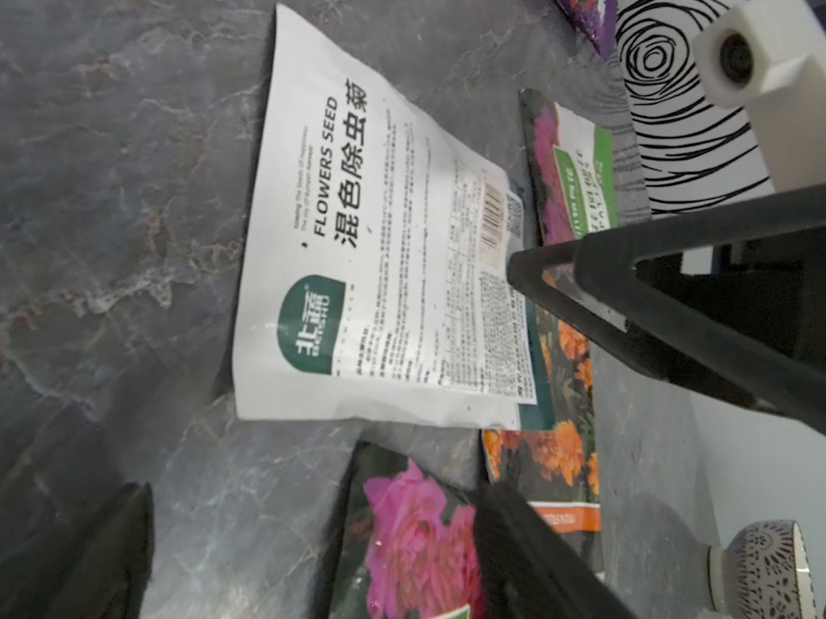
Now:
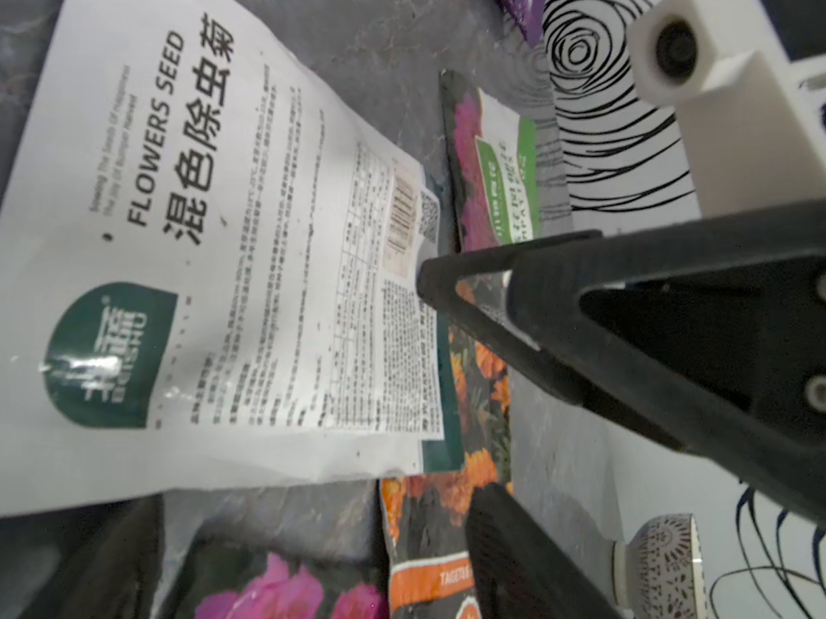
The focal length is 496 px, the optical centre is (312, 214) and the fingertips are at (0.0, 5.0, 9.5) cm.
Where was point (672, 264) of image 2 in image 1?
[711, 237]
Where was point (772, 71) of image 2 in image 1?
[825, 72]
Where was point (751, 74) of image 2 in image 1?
[807, 75]
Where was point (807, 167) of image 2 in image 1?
out of view
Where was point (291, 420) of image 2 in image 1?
[419, 378]
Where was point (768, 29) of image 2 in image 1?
[821, 35]
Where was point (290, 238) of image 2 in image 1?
[412, 239]
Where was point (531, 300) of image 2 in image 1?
[593, 270]
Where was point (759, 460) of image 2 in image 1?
[790, 389]
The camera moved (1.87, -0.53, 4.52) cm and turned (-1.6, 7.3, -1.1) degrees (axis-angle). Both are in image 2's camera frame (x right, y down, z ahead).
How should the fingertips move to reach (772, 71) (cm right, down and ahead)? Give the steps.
In image 1: (825, 72)
Lens distortion: small
Without the rotation = (825, 72) rotated by (1.6, -7.3, 1.1) degrees = (714, 82)
Shift in x = 714 − 772 = -58 px
Pixels from centre = 714 − 312 = 402 px
Depth = (focal length × move right − pixels from centre × move ahead) / shift = (496 × 1.87 − 402 × 4.52) / (-58) = (927.52 − 1817.04) / (-58) = -889.52 / (-58) = 15.3 cm
Right of the camera ≈ 14.3 cm
Down from the camera ≈ -4.2 cm
Offset = (right, down, depth) − fingertips = (14.3, -4.2, 15.3) − (0.0, 5.0, 9.5) = (14.3, -9.2, 5.8) cm
Between the fingers? no
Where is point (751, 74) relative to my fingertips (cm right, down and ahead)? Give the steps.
In image 1: (807, 75)
Lens distortion: small
Without the rotation = (807, 75) rotated by (1.6, -7.3, 1.1) degrees = (700, 84)
Shift in x = 700 − 751 = -51 px
Pixels from centre = 700 − 312 = 388 px
Depth = (focal length × move right − pixels from centre × move ahead) / shift = (496 × 1.87 − 388 × 4.52) / (-51) = (927.52 − 1753.76) / (-51) = -826.24 / (-51) = 16.2 cm
Right of the camera ≈ 14.4 cm
Down from the camera ≈ -4.3 cm
Offset = (right, down, depth) − fingertips = (14.4, -4.3, 16.2) − (0.0, 5.0, 9.5) = (14.4, -9.3, 6.7) cm
Between the fingers? no
